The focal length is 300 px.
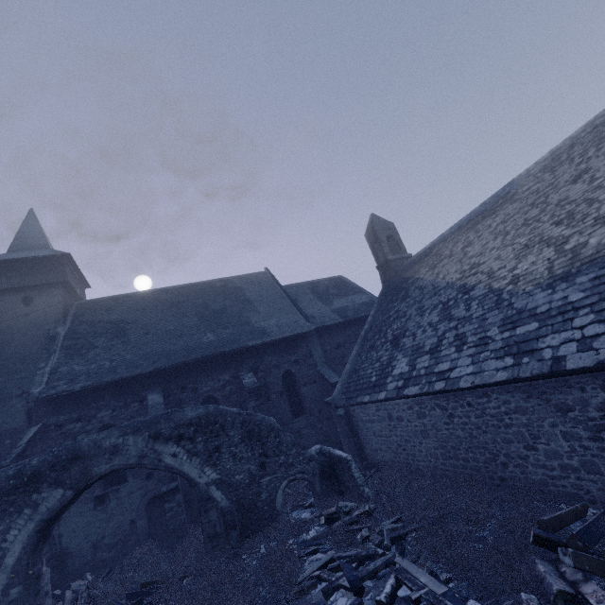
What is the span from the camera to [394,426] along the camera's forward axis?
11383mm

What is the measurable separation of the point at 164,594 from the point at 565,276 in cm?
1303

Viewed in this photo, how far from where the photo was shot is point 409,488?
9.25m

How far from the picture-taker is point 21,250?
17672mm

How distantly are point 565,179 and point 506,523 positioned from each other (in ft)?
31.6

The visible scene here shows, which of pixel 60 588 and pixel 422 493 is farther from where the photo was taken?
pixel 60 588

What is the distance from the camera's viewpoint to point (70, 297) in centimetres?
1848

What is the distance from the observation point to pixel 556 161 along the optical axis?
10328mm

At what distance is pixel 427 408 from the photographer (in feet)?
31.7

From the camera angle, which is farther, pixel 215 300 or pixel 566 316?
pixel 215 300

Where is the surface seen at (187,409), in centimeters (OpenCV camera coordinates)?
(-400, 374, 1054)

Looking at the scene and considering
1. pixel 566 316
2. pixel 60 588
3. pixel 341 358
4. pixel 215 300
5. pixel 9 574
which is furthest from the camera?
pixel 215 300

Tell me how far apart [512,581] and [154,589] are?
8988 mm

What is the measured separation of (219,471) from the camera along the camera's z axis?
10.1 metres

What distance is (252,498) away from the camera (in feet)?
33.0

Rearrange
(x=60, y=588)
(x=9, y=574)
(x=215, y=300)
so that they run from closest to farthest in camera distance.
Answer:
(x=9, y=574)
(x=60, y=588)
(x=215, y=300)

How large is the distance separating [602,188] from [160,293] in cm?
2100

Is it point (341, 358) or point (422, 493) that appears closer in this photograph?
point (422, 493)

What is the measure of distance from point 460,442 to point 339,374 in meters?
9.66

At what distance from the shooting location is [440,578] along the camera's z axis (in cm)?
548

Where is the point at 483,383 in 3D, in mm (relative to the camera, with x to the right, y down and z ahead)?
(4481, 2001, 7488)

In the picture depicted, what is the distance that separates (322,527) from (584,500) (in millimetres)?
6588

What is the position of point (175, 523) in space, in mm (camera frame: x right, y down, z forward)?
(-4873, 8460, 11594)
